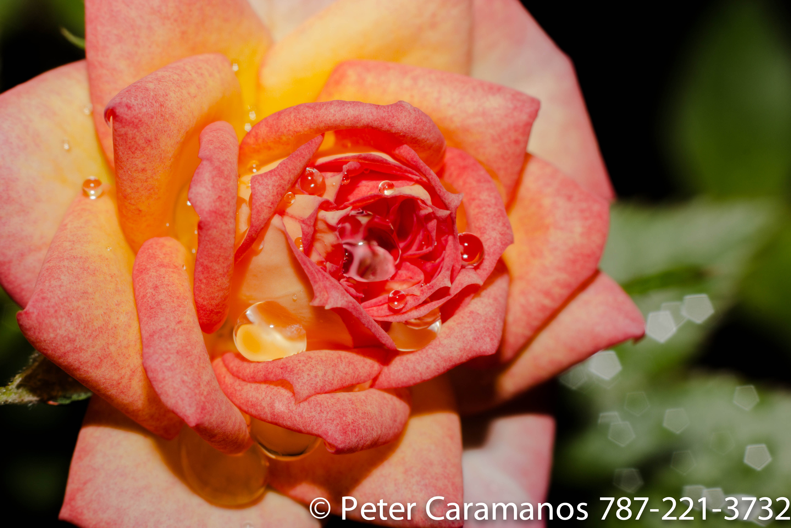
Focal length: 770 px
distance camera to the surface at (323, 231)	5 centimeters
the rose petal at (95, 313) depth estimate	5 centimeters
lens-to-surface at (523, 198) distance	6 centimeters
true distance the small water bead at (222, 471) to the surface at (523, 198)	3 centimeters
the surface at (591, 248) / the surface at (79, 326) distance	4 centimeters
sensor-to-small water bead at (222, 471) distance	6 centimeters
